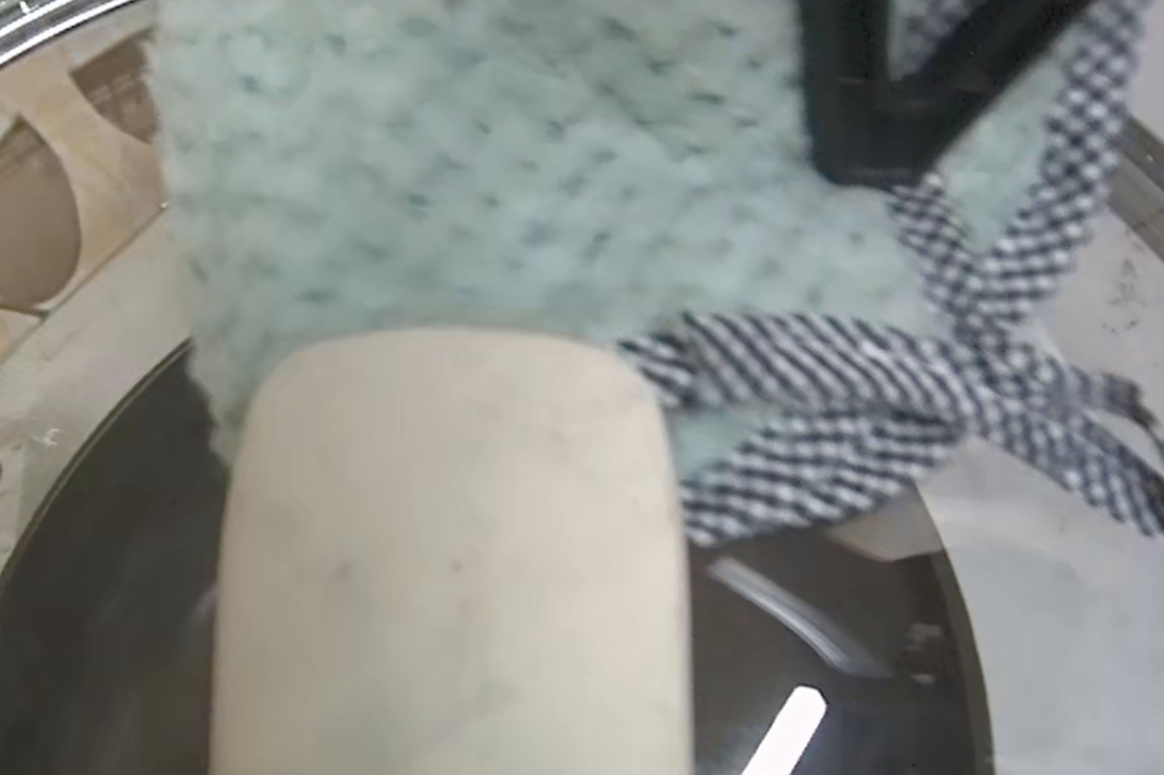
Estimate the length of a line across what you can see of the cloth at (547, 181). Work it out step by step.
True span ≈ 12.6 cm
Edges: (158, 107), (1060, 279)
Span in pixels = √((1060 - 158)² + (279 - 107)²) = 918 px
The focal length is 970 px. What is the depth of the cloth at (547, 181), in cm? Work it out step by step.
Distance from the camera = focal length × true span / span in pixels = 970 × 12.6 / 918 = 13.3 cm
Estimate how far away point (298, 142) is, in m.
0.126
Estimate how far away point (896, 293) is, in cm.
13.0
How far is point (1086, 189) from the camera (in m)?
0.131
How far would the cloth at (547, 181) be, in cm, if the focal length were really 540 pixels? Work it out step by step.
Distance from the camera = focal length × true span / span in pixels = 540 × 12.6 / 918 = 7.4 cm
